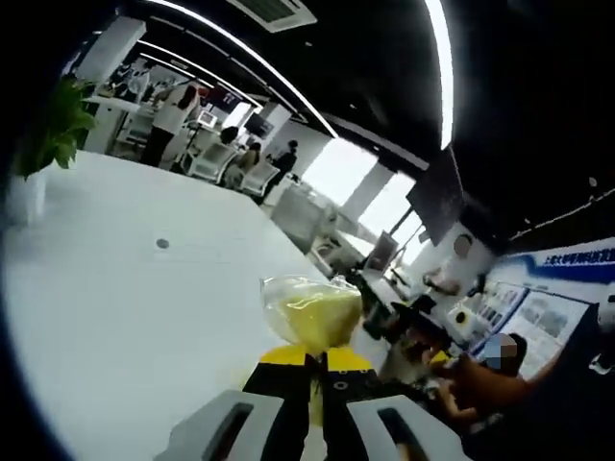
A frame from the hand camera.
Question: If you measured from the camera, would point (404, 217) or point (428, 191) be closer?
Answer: Point (428, 191).

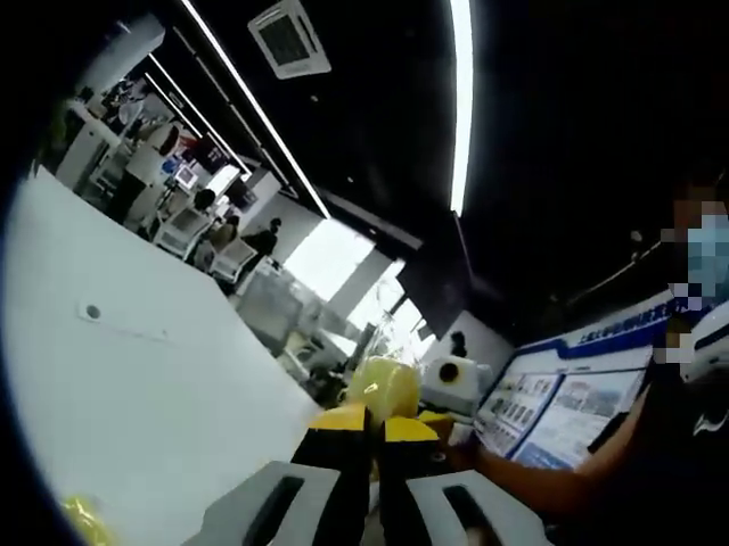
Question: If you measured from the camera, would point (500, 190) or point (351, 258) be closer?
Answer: Point (500, 190).

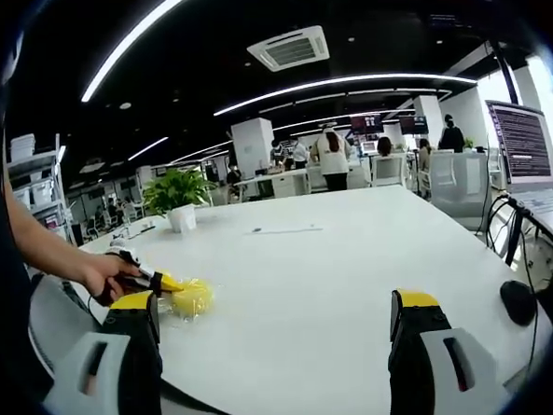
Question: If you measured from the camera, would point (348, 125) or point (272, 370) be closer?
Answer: Point (272, 370).

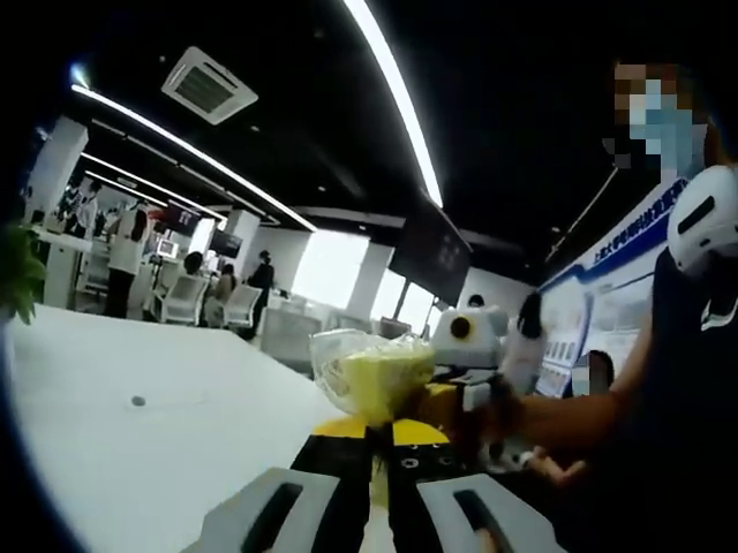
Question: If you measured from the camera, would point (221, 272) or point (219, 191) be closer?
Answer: Point (221, 272).

